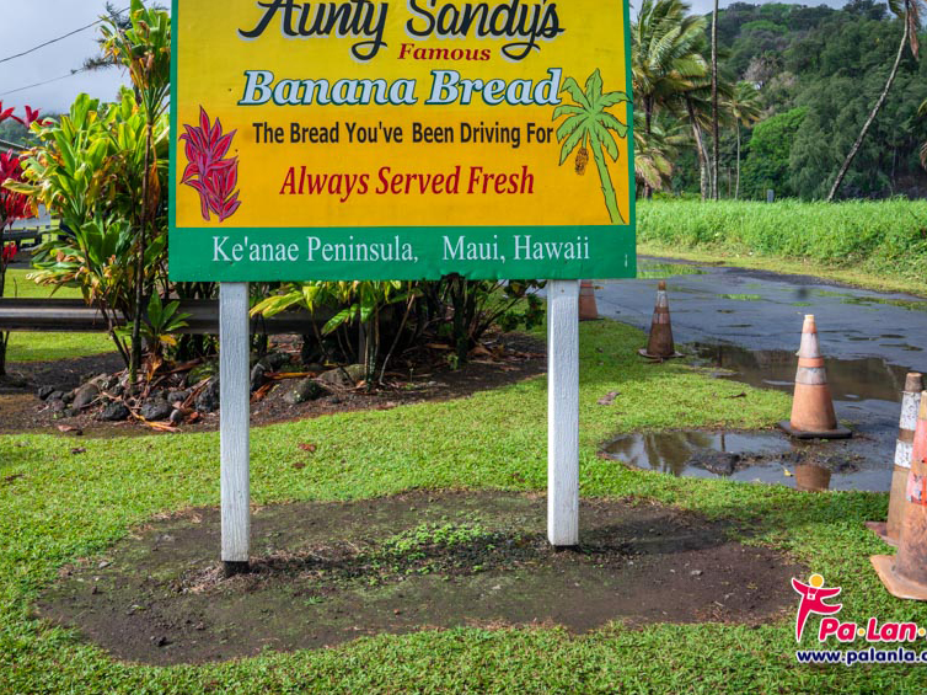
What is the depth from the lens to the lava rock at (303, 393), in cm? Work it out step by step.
Edges: (283, 397), (325, 386)
Actual size parallel to the image plane ≈ 36.6 cm
Size in the image = √((325 - 283)² + (397 - 386)²) = 43 px
Focal length ≈ 910 px
Distance from the camera = focal length · actual size / size in the image = 910 · 36.6 / 43 = 774.6 cm
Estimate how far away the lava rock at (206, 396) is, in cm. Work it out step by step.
Edges: (210, 376), (210, 413)
Actual size parallel to the image plane ≈ 29.9 cm
Size in the image = 413 - 376 = 37 px
Distance from the camera = focal length · actual size / size in the image = 910 · 29.9 / 37 = 735.4 cm
